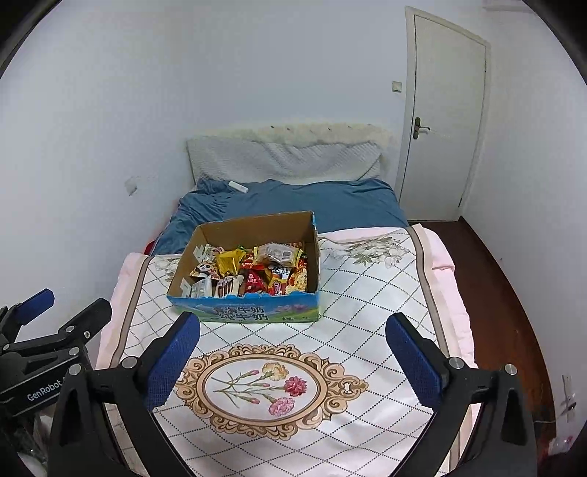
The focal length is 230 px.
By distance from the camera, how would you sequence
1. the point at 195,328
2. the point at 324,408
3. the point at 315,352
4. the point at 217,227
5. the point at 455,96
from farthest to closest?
1. the point at 455,96
2. the point at 217,227
3. the point at 315,352
4. the point at 324,408
5. the point at 195,328

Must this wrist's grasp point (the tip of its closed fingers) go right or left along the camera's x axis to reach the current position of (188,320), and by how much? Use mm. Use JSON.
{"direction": "left", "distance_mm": 51}

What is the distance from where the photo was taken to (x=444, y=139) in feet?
4.721

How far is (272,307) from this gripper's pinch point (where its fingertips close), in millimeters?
317

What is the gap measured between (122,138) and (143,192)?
35.2cm

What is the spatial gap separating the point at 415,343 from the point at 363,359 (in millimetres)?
364

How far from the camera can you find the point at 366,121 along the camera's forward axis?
4.717 feet

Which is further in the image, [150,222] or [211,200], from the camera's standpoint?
[211,200]

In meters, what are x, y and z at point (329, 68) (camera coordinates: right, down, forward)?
(0.271, -1.259, 1.194)

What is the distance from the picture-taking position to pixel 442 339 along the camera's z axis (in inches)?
14.88

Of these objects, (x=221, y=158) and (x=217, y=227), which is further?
(x=221, y=158)

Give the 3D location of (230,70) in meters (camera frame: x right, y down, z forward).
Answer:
(-0.428, -1.270, 1.198)

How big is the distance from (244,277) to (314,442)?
0.417 meters

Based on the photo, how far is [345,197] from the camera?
145.2cm

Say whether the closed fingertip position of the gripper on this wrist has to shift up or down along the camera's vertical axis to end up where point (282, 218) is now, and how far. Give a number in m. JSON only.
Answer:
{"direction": "up", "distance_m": 0.117}

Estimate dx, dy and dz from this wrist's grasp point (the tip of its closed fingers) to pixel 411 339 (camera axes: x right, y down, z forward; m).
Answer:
(0.052, 0.003, -0.045)

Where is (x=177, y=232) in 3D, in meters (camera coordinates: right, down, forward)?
(-0.670, -0.102, 1.228)

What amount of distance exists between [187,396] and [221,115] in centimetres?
169.8

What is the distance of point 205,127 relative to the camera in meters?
1.464

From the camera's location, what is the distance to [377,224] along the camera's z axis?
1.226 metres

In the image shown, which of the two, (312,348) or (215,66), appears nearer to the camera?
(312,348)

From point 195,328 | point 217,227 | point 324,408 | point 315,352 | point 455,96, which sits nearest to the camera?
point 195,328

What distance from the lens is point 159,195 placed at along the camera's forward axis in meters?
1.238

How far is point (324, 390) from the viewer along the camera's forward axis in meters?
0.356

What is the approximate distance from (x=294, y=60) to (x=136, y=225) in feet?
4.798

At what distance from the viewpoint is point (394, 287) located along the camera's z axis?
1.460ft

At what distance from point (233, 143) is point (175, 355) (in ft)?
5.561
